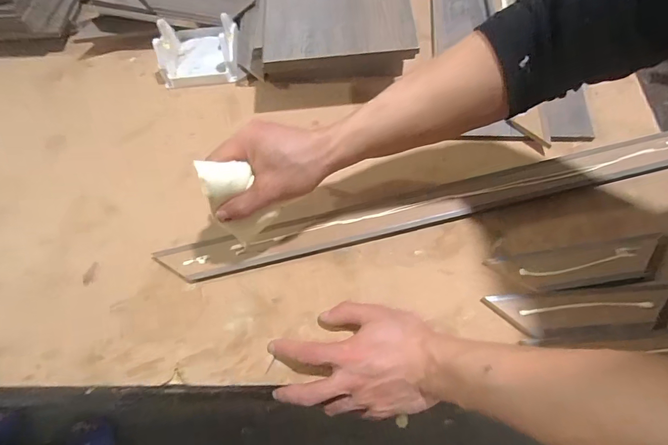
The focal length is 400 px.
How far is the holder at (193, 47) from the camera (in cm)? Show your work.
Edge pixels: (152, 43), (236, 35)
Physical size ≈ 12.9 cm
Size in the image = √((236 − 152)² + (43 − 35)²) = 84 px
Distance from the camera = focal length × physical size / size in the image = 400 × 12.9 / 84 = 61.4 cm
